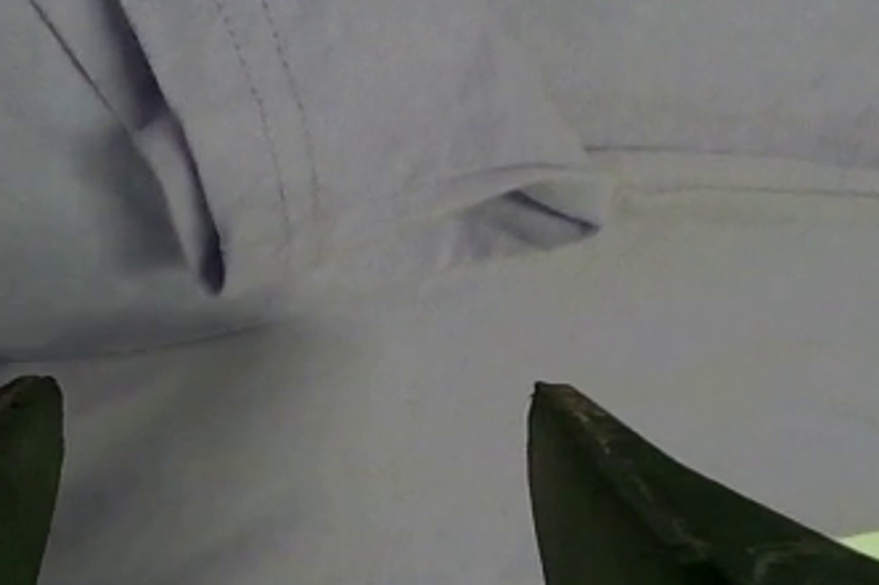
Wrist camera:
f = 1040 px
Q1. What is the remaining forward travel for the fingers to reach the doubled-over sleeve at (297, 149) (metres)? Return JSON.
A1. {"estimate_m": 0.042}

